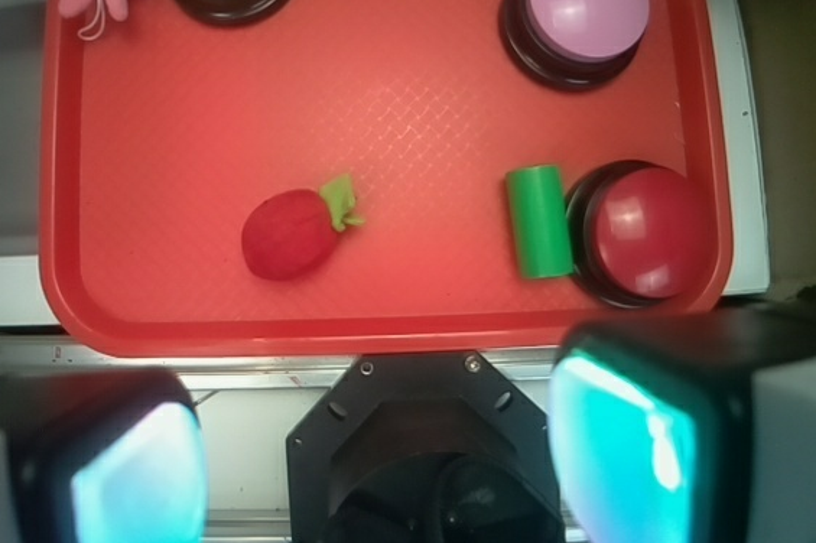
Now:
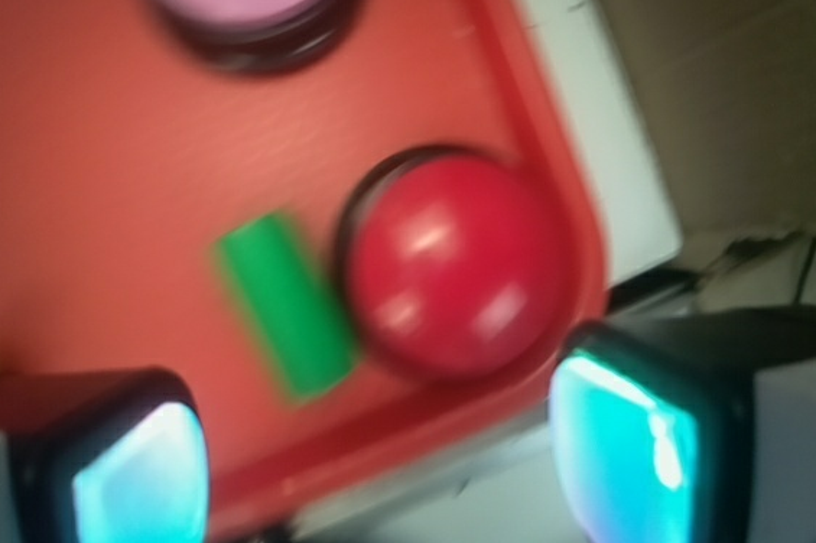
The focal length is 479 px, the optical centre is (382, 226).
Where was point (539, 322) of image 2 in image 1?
[680, 286]
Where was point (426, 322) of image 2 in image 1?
[616, 265]
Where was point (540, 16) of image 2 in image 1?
[720, 112]
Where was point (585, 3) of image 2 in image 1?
[750, 113]
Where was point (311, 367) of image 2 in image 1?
[540, 266]
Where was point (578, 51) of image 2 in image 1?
[737, 141]
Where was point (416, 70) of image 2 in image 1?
[636, 119]
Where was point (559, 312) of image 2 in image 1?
[686, 293]
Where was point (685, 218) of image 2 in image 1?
[776, 269]
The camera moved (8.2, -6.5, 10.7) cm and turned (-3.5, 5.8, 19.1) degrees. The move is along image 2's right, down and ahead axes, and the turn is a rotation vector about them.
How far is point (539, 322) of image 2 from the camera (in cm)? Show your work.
Match in image 1: (680, 286)
Lens distortion: too large to triangulate
Estimated depth: about 15.6 cm
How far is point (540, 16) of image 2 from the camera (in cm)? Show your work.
Match in image 1: (720, 112)
Lens distortion: too large to triangulate
Estimated depth: about 19.7 cm
